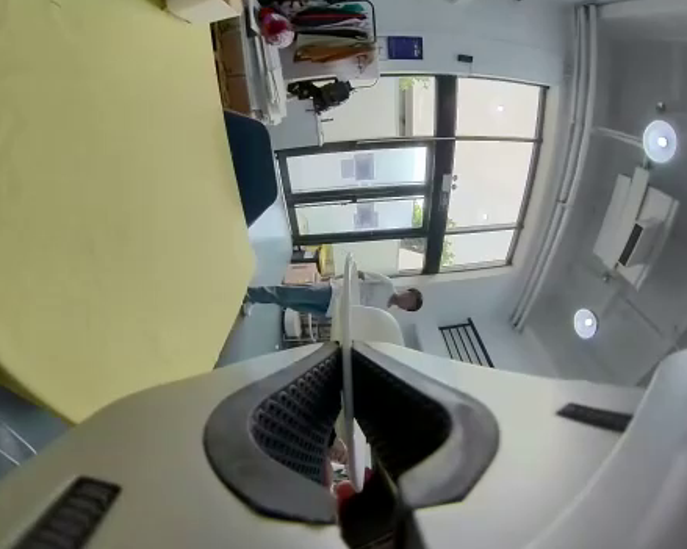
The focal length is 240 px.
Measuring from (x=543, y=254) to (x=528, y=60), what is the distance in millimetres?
3368

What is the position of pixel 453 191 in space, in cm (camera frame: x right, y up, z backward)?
(184.3, 133.0, -356.6)

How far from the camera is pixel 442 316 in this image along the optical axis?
16.422 ft

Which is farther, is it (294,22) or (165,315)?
(294,22)

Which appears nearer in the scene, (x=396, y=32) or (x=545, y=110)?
(x=396, y=32)

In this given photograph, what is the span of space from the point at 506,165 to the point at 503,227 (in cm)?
123.9

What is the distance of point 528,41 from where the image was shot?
1780 millimetres

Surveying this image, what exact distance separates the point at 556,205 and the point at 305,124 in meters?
4.326

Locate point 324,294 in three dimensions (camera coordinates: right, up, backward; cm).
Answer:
(-15.7, -17.4, -200.6)

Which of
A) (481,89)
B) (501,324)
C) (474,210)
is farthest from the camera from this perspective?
(501,324)

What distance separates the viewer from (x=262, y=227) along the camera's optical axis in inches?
108.01

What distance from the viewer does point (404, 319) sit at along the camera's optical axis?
16.325ft

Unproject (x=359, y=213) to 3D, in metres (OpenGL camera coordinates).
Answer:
(0.263, 1.003, -3.803)

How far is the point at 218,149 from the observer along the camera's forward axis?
529 millimetres

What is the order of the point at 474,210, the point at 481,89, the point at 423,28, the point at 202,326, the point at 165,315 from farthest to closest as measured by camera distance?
the point at 474,210
the point at 481,89
the point at 423,28
the point at 202,326
the point at 165,315

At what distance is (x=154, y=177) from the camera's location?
33.0 cm

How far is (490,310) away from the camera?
5.015 metres

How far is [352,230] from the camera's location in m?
4.007

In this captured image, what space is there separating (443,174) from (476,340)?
353.7 cm

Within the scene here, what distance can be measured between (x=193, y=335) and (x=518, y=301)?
596.4 cm

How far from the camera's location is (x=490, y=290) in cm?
460.5

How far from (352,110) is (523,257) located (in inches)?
168.46

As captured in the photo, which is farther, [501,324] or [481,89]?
[501,324]
